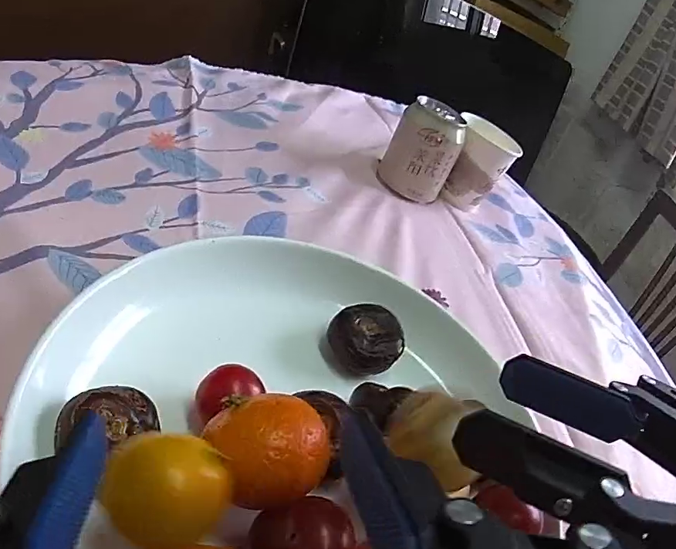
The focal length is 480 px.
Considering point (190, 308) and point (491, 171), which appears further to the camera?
point (491, 171)

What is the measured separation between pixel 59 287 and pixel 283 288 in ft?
0.40

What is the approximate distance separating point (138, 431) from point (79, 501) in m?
0.08

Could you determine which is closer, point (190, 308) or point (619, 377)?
point (190, 308)

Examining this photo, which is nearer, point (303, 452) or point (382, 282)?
point (303, 452)

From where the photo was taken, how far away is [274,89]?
53.6 centimetres

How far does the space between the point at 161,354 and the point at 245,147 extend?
0.827ft

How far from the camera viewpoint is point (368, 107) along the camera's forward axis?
0.61m

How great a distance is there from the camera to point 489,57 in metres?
1.24

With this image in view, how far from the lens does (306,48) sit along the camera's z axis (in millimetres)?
1032

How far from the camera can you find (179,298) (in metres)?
0.22

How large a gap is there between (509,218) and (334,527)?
43.7cm

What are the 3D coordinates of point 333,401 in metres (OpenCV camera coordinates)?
(-0.001, 0.055, 0.203)

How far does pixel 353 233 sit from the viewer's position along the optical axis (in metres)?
0.37

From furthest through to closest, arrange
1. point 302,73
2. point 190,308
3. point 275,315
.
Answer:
point 302,73, point 275,315, point 190,308

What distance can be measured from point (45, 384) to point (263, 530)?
3.83 inches

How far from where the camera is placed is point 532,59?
51.27 inches

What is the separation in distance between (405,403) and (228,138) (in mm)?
294

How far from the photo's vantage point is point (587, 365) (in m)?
0.36

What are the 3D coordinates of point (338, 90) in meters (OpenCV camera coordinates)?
(0.009, -0.244, 0.604)

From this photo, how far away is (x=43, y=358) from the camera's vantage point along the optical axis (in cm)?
15.2

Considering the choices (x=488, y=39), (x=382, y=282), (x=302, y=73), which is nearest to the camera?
(x=382, y=282)

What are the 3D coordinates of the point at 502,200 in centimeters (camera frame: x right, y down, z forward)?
(19.9, -8.7, 53.8)
